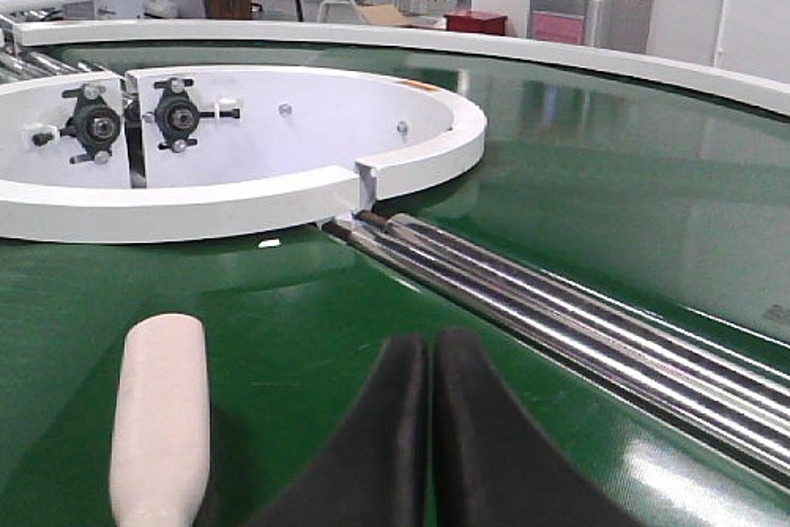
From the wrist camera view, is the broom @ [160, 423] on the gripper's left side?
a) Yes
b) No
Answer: a
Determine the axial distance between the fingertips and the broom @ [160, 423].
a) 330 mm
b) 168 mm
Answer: b
